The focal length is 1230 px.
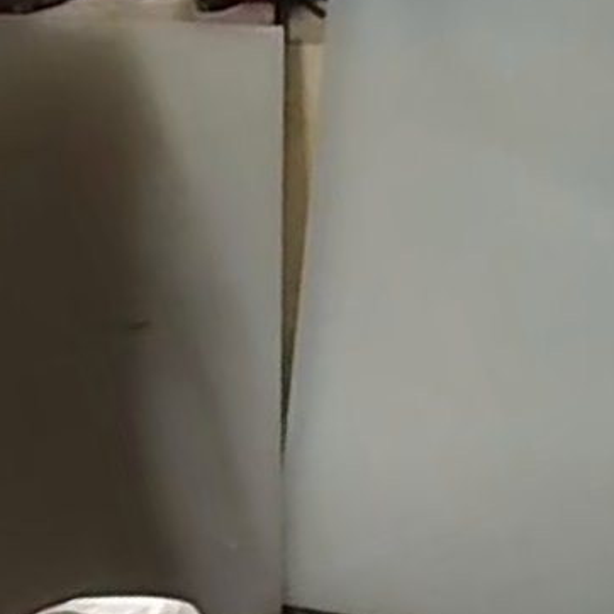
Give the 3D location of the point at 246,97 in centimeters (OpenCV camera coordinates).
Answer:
(-6.6, -23.2, 137.9)

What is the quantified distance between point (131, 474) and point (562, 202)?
0.636 metres

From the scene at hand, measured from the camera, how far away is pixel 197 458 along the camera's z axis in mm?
1563

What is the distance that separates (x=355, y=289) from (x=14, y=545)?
1.796 feet

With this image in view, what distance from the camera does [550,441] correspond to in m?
1.524

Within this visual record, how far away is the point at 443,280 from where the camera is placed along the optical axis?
1.483 meters

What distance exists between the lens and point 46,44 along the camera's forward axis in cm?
136.0

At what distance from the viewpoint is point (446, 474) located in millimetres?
1558

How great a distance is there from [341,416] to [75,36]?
1.823 ft

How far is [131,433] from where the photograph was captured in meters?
1.554

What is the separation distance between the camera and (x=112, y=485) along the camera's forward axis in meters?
1.576

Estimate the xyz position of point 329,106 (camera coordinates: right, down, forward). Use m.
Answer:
(0.027, -0.234, 1.443)

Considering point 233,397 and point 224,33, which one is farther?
point 233,397

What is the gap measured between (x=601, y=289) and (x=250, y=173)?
0.438m

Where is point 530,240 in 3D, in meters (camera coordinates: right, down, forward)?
(0.265, -0.080, 1.453)

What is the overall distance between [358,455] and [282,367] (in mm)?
159

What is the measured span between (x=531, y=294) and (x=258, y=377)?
35.0cm

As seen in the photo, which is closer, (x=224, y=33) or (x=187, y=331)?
(x=224, y=33)

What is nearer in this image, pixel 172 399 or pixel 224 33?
pixel 224 33

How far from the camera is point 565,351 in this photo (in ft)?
4.878

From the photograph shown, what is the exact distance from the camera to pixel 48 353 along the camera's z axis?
150.8cm
